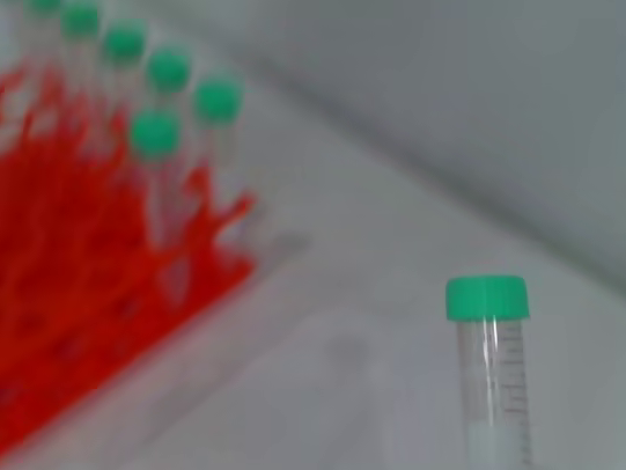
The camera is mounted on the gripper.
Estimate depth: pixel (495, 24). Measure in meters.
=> 0.434 meters
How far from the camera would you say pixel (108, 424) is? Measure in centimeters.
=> 34.1 centimeters
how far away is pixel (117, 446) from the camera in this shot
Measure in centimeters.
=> 33.3 centimeters
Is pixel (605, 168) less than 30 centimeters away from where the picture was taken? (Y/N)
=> N
